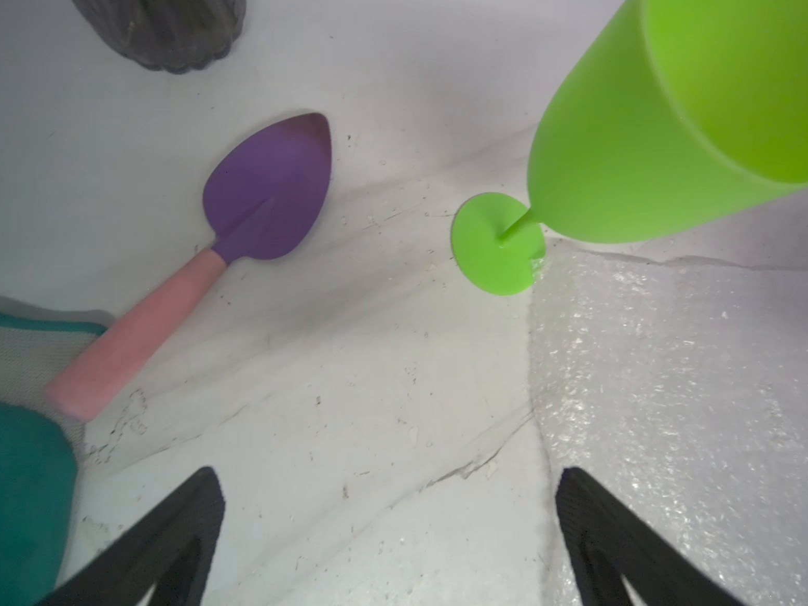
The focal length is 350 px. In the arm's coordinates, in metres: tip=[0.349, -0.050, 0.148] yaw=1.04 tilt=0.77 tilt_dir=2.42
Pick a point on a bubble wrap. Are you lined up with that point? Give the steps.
Bubble wrap: at (716, 381)
Spot straight below the gripper: (359, 437)
Gap right in the image ≈ 0.282 m
Gap up in the image ≈ 0.032 m
Image right, in the arm's axes = (cos(yaw), sin(yaw)) = (cos(1.04), sin(1.04)) = (0.506, 0.862)
Image up, in the arm's axes = (-sin(yaw), cos(yaw)) = (-0.862, 0.506)
Move = gap right × image right + gap up × image up = 0.282 × (0.506, 0.862) + 0.032 × (-0.862, 0.506) = (0.115, 0.259) m
Goal = tip + move = (0.349, -0.050) + (0.115, 0.259) = (0.464, 0.209) m
Distance to move = √(0.115² + 0.259²) = 0.283 m
Lined up (within 0.02 m)? 0.283 ≥ 0.02, so no
